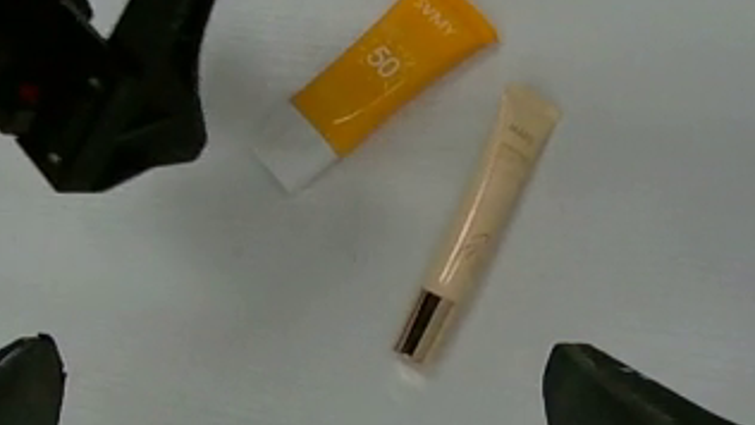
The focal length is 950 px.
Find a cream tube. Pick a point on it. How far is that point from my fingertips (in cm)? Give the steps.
Where the fingertips would meet: pixel (297, 362), depth ≈ 14.9 cm
Cream tube: pixel (526, 120), depth ≈ 39.7 cm
Ahead = object depth − fingertip depth = 39.7 − 14.9 = 24.8 cm
Right of the fingertips ≈ 9.7 cm
Down from the fingertips ≈ -6.7 cm
Straight-line distance = √(ahead² + right² + down²) = √(24.8² + 9.7² + (-6.7)²) = 27.5 cm
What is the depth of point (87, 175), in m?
0.310
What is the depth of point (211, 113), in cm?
44.0
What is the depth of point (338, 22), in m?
0.436
